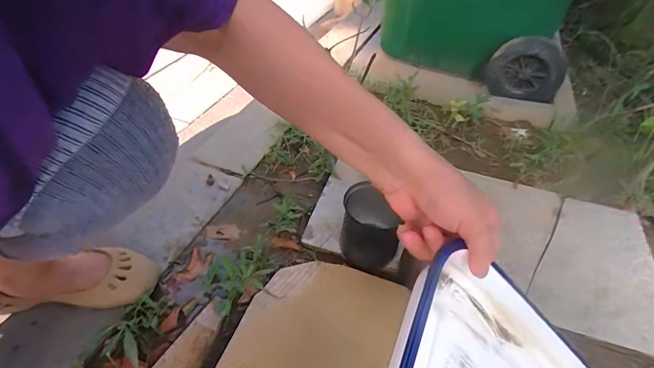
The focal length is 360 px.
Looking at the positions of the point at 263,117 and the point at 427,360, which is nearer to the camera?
the point at 427,360

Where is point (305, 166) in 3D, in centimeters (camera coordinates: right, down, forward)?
(-4.9, -3.9, 79.7)

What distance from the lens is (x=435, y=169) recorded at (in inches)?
10.85

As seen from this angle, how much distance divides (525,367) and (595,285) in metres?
0.338

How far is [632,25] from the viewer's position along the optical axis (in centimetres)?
140.3

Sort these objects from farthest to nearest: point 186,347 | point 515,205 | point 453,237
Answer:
1. point 515,205
2. point 186,347
3. point 453,237

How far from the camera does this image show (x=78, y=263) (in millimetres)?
531

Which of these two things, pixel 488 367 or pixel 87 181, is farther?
pixel 488 367

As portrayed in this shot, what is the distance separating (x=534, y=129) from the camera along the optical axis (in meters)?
0.963

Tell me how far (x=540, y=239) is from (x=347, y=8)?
148.3 cm

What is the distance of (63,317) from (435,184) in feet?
1.845

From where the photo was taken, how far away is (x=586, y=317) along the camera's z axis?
0.555m

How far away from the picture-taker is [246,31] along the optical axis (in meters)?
0.313

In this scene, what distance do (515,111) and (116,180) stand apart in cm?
98.1

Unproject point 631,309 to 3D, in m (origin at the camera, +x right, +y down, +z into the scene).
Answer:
(0.485, 0.199, 0.567)

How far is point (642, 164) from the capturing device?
725mm

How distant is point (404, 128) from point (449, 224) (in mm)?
85

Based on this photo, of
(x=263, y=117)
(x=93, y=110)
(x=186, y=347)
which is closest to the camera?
(x=93, y=110)

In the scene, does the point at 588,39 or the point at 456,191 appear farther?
the point at 588,39

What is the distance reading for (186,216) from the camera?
0.675m

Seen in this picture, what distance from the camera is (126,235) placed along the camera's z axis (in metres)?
0.622

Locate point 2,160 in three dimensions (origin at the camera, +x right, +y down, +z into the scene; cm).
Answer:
(-17.5, -1.3, 19.2)

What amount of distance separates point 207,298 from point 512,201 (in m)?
0.611
